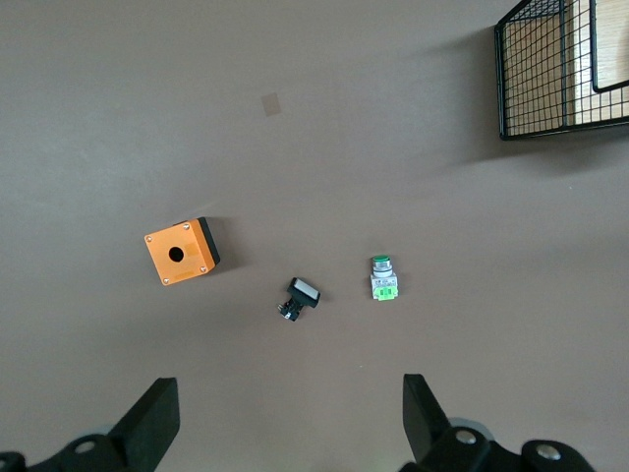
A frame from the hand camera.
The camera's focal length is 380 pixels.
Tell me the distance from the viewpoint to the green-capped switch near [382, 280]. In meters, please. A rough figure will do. 0.57m
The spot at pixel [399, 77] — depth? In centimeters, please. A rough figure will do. 54cm
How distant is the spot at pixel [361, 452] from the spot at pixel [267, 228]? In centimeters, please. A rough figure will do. 42cm
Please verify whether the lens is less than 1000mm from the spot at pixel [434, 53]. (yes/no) Yes
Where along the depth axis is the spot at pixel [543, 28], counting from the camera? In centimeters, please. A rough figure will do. 47cm
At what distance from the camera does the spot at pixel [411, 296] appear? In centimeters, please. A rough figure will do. 60cm
